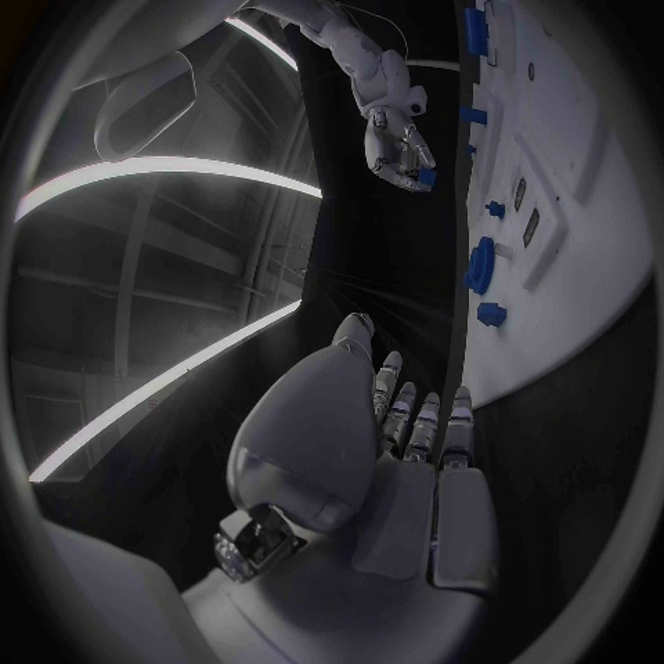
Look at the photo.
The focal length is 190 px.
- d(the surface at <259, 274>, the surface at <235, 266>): 1.0 feet
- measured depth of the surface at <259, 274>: 7.5 feet
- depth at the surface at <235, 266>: 7.0 feet
